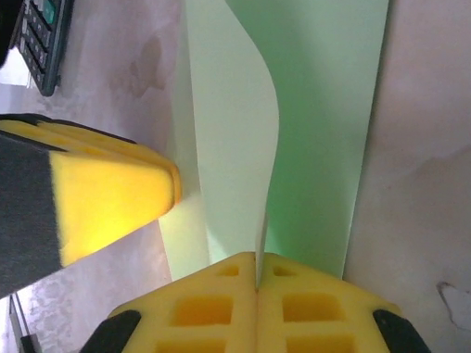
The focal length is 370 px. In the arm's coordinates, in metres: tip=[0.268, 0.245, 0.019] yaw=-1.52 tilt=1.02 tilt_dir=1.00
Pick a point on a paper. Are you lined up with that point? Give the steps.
Paper: pixel (286, 23)
Where the gripper would land if lowered straight down: (284, 265)
Error right in the picture ≈ 0.005 m
Error up in the picture ≈ 0.065 m
Picture right, in the arm's axes = (cos(yaw), sin(yaw)) = (cos(-1.52), sin(-1.52)) = (0.051, -0.999)
Picture up, in the arm's axes = (-sin(yaw), cos(yaw)) = (0.999, 0.051)
Move = error right × picture right + error up × picture up = 0.005 × (0.051, -0.999) + 0.065 × (0.999, 0.051) = (0.065, -0.002) m
Target = tip + move = (0.268, 0.245) + (0.065, -0.002) = (0.333, 0.243) m
Distance to move = √(0.065² + (-0.002)²) = 0.065 m
Lined up (within 0.02 m)? 0.065 ≥ 0.02, so no
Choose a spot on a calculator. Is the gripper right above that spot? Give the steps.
Calculator: pixel (42, 38)
Where the gripper would land if lowered straight down: (284, 265)
Error right in the picture ≈ -0.297 m
Error up in the picture ≈ 0.138 m
Picture right, in the arm's axes = (cos(yaw), sin(yaw)) = (cos(-1.52), sin(-1.52)) = (0.051, -0.999)
Picture up, in the arm's axes = (-sin(yaw), cos(yaw)) = (0.999, 0.051)
Move = error right × picture right + error up × picture up = -0.297 × (0.051, -0.999) + 0.138 × (0.999, 0.051) = (0.123, 0.304) m
Target = tip + move = (0.268, 0.245) + (0.123, 0.304) = (0.391, 0.549) m
Distance to move = √(0.123² + 0.304²) = 0.328 m
Lined up (within 0.02 m)? 0.328 ≥ 0.02, so no
